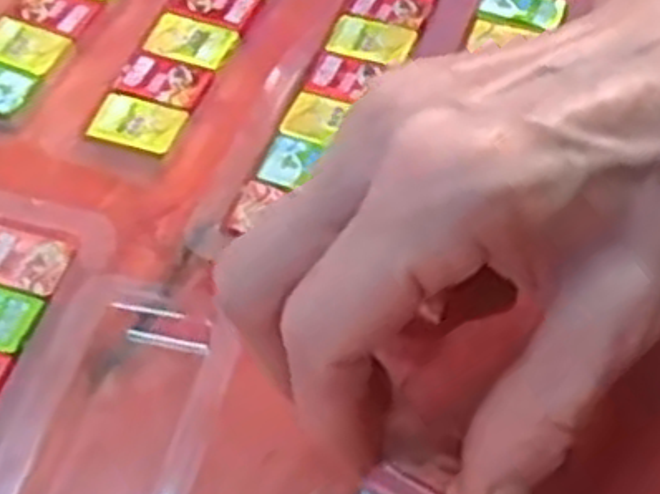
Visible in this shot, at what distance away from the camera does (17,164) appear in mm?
300

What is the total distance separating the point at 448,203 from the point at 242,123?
0.445ft

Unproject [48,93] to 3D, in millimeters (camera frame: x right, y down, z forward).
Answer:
(-83, -46, 312)

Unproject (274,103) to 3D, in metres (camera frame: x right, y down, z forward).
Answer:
(-0.016, -0.042, 0.301)

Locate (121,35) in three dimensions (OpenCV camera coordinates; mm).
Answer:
(-64, -66, 323)

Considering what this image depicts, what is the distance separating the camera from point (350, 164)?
19.1 cm

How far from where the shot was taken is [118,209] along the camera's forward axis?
29.4 centimetres

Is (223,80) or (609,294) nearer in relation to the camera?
(609,294)

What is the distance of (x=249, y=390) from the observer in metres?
0.255

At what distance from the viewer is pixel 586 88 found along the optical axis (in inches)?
7.46

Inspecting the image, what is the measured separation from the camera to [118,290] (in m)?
0.274

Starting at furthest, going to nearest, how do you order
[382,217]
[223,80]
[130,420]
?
1. [223,80]
2. [130,420]
3. [382,217]

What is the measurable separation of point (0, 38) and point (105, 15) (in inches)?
1.24

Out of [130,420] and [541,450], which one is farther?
[130,420]

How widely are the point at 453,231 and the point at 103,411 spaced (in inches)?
4.68

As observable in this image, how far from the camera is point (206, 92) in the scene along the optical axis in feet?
1.006

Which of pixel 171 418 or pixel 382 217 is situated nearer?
pixel 382 217

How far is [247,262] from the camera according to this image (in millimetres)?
203

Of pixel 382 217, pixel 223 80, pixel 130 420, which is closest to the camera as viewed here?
pixel 382 217

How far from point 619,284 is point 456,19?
0.482 feet

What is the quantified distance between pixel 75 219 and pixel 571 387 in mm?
153

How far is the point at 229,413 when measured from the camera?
9.98 inches
